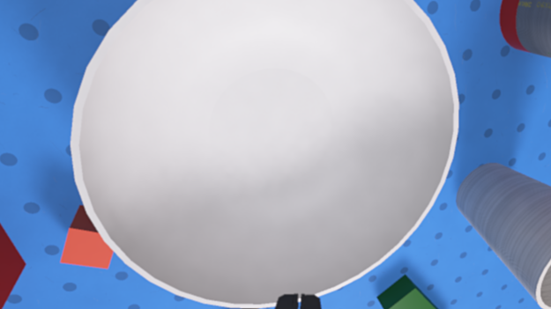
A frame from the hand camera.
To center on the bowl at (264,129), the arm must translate left.
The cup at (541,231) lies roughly 17 cm from the fingertips.
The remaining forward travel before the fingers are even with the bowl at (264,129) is 12 cm.
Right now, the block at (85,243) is 15 cm from the gripper tips.
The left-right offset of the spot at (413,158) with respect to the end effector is 6 cm right.
